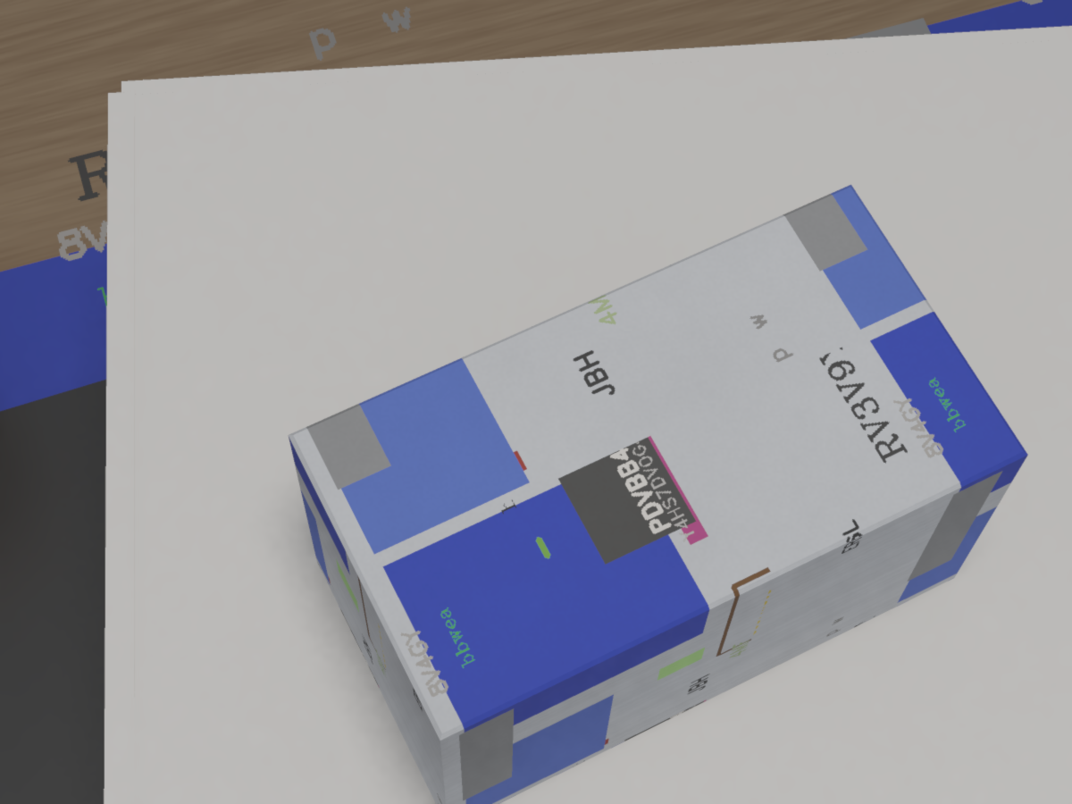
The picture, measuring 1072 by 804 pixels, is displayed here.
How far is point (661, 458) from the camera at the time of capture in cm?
38.7

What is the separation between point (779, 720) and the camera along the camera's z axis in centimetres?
43.9

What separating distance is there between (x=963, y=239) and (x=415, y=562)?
180 mm

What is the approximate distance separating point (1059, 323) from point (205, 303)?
19.9 cm

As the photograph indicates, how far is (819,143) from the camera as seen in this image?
499mm

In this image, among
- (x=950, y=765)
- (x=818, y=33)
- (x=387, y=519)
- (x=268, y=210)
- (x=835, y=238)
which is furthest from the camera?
(x=818, y=33)

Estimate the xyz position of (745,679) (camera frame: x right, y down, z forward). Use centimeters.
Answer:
(4.5, 5.9, 44.0)

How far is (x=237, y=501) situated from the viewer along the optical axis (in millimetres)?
458

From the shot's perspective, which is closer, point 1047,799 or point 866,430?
point 866,430

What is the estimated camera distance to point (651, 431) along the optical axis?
39.0 cm

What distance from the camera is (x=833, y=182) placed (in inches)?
19.48

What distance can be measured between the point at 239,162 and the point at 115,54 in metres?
0.24

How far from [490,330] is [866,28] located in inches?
11.77

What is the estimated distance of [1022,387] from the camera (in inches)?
18.63

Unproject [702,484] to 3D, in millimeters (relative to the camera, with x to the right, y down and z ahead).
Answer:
(31, 15, 385)

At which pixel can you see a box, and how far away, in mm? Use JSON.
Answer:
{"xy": [651, 498], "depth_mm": 384}

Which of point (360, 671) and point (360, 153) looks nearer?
point (360, 671)

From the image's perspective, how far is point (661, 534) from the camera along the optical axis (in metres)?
0.38
